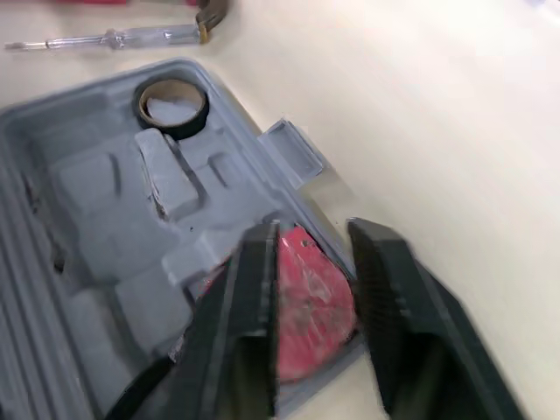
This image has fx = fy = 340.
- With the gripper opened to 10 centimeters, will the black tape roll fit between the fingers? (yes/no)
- Yes
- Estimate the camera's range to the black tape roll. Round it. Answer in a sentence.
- From where the picture was taken, the black tape roll is about 21 centimeters away.
